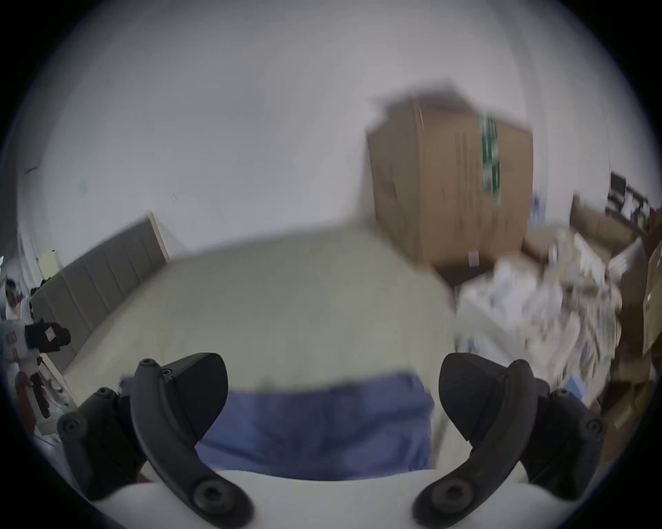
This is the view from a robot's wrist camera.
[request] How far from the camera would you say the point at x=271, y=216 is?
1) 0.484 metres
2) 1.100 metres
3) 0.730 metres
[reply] 2)
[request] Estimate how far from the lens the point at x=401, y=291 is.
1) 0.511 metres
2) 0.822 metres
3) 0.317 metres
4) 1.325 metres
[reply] 1)
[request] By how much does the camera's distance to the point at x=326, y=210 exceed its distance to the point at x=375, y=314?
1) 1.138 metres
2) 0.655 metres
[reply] 2)
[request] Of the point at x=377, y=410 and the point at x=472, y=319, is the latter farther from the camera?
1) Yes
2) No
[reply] 1)
